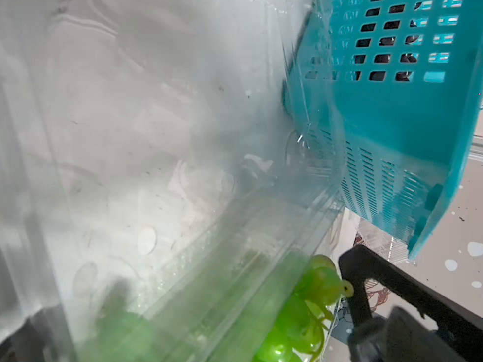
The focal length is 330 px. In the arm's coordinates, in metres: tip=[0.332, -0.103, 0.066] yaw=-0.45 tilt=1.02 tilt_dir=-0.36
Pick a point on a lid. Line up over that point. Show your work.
Lid: pixel (156, 101)
Going straight down, the gripper lands at: (98, 253)
Gap right in the picture ≈ 0.034 m
Gap up in the picture ≈ 0.045 m
Picture right, in the arm's axes = (cos(yaw), sin(yaw)) = (cos(-0.45), sin(-0.45)) = (0.900, -0.435)
Picture up, in the arm's axes = (-sin(yaw), cos(yaw)) = (0.435, 0.900)
Move = gap right × picture right + gap up × picture up = 0.034 × (0.900, -0.435) + 0.045 × (0.435, 0.900) = (0.050, 0.026) m
Goal = tip + move = (0.332, -0.103) + (0.050, 0.026) = (0.382, -0.077) m
Length of the move = √(0.050² + 0.026²) = 0.056 m
Lined up to begin with (within 0.02 m)? 0.056 ≥ 0.02, so no
